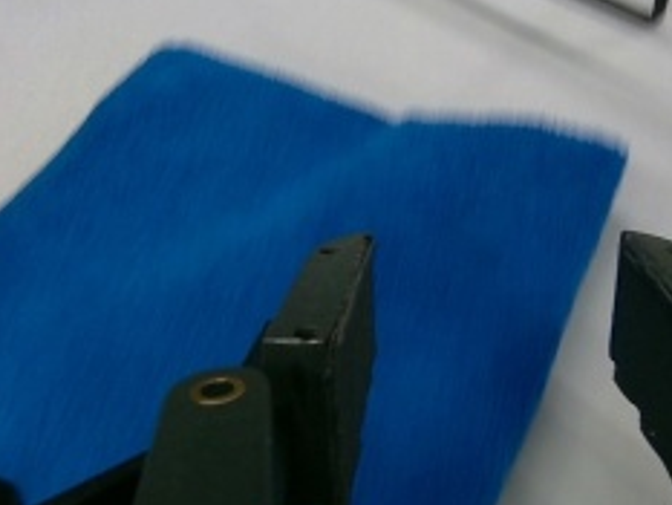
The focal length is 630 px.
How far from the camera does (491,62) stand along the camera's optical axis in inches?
7.92

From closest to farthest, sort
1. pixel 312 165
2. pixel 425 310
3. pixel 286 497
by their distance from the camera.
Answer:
1. pixel 286 497
2. pixel 425 310
3. pixel 312 165

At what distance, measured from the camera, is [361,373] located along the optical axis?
0.089 m

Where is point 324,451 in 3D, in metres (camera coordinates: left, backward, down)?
(0.001, -0.074, 0.023)

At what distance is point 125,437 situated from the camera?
0.509 feet

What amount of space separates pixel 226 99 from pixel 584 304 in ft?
0.427

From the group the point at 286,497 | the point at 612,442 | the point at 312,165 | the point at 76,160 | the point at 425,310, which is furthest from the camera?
the point at 76,160

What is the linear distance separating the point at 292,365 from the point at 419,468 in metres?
0.076

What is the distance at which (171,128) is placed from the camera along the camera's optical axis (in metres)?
0.210

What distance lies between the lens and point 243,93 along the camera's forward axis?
210 mm

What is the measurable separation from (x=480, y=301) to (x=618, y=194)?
5.2 cm

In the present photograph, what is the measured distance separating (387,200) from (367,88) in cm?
5.6

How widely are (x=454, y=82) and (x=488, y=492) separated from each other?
12.8 cm

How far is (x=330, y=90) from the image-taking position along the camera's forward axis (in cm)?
21.2

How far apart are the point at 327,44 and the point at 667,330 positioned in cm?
17.7

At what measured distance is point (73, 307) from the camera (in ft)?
0.607

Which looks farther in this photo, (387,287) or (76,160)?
(76,160)

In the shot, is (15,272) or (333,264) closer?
(333,264)

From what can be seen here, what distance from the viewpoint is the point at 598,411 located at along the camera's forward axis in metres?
0.135

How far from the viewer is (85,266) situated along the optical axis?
0.193 m

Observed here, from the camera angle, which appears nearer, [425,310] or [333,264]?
[333,264]

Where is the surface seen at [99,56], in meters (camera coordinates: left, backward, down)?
(0.088, -0.252, -0.074)

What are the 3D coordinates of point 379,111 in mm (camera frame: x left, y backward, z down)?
(-14, -201, -45)
